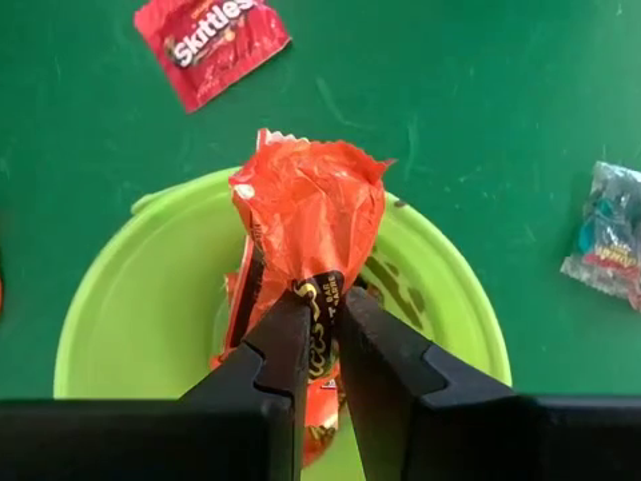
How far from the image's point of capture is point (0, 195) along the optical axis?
0.860ft

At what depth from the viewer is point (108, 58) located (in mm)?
271

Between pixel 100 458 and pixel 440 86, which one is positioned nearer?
pixel 100 458

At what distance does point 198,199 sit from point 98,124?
6.40 inches

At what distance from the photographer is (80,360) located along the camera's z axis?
5.63 inches

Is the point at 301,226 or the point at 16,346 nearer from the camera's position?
the point at 301,226

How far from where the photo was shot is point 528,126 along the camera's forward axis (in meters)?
0.262

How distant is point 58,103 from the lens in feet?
0.880

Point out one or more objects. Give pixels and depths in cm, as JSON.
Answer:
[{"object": "orange-red wrapper", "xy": [313, 215], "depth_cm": 10.7}, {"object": "lime-green bowl", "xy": [134, 336], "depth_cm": 17.1}]

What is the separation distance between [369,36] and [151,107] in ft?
0.469

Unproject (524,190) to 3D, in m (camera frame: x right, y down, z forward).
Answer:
(0.117, -0.029, 0.258)

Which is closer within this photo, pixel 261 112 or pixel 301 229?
pixel 301 229

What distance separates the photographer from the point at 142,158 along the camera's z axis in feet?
0.864

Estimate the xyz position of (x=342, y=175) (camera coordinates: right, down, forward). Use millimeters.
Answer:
(5, -17, 111)

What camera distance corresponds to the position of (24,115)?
268 mm

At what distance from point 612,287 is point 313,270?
0.208 metres

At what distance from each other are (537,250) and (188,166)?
21.0cm

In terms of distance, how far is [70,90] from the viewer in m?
0.269
